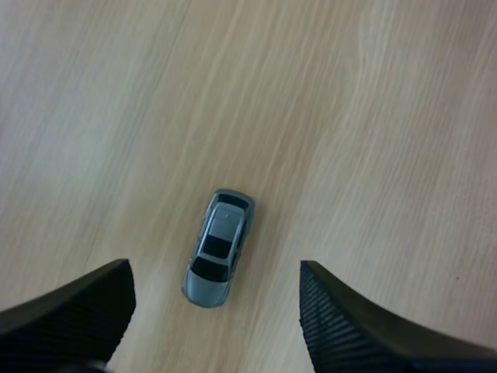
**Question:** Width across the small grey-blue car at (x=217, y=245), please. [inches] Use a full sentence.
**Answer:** A gripper closing on the small grey-blue car at (x=217, y=245) needs an opening of about 1.0 in.

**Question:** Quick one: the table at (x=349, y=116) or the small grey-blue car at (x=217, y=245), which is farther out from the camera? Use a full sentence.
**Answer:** Of the small grey-blue car at (x=217, y=245) and the table at (x=349, y=116), the more distant from the viewpoint is the table.

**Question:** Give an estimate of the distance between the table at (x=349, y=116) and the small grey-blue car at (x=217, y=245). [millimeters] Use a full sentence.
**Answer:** The straight-line distance between the table at (x=349, y=116) and the small grey-blue car at (x=217, y=245) is 115 mm.

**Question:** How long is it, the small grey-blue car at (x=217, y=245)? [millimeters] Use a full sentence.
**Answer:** The physical length of the small grey-blue car at (x=217, y=245) comes to roughly 67 mm.

